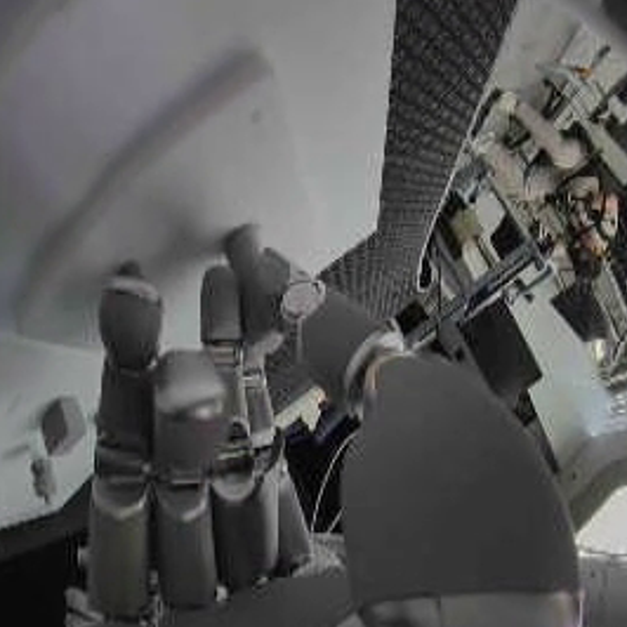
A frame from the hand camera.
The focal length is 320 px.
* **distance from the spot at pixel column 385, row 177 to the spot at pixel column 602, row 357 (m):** 3.62
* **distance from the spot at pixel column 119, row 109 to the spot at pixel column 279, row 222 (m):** 0.09
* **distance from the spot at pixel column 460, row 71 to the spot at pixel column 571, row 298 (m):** 3.15
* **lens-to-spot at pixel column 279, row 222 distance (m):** 0.16
